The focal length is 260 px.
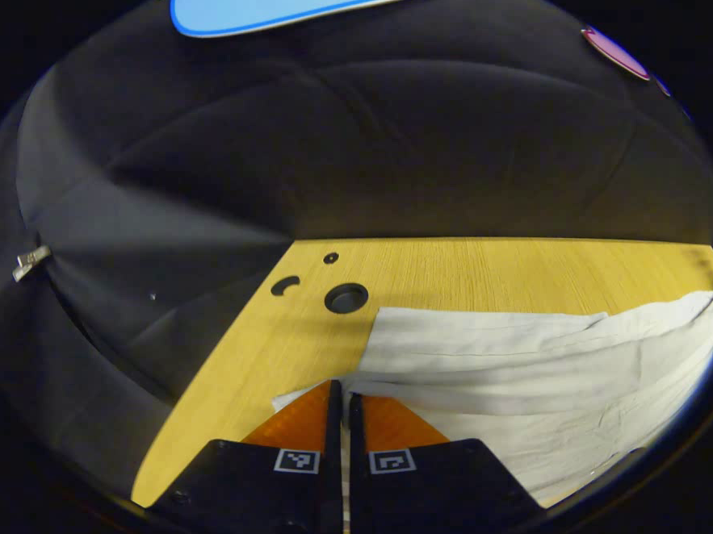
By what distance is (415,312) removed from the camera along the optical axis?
0.873 ft

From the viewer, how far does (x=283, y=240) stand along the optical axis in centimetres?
42.9

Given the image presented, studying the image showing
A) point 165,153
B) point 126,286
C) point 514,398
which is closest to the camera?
point 514,398

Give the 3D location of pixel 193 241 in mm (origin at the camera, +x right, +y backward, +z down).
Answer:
(-285, -386, -51)

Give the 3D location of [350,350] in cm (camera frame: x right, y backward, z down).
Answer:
(-0.5, -24.4, 9.4)

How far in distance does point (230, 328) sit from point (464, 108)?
0.384 m

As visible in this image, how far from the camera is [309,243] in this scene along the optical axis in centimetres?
44.1

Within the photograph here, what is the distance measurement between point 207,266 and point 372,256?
0.979 feet

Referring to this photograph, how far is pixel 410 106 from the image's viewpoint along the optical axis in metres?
0.192

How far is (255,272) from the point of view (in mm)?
452

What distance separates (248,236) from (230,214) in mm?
55

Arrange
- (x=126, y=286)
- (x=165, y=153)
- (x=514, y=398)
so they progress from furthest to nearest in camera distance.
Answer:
(x=126, y=286) → (x=165, y=153) → (x=514, y=398)

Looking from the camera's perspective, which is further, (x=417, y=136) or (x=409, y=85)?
(x=417, y=136)

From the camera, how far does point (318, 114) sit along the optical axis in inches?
8.44

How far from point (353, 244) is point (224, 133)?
0.264 m

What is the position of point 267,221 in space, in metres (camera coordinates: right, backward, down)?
(-0.139, -0.382, -0.082)

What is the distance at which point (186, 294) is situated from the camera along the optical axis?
16.68 inches

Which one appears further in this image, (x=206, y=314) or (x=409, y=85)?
(x=206, y=314)

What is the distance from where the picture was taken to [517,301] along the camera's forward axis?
250 mm

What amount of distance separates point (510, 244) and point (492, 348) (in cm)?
20.0

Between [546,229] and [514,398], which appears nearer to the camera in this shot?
[514,398]

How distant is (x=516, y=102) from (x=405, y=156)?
0.138 m

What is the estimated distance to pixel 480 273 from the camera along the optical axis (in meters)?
0.300
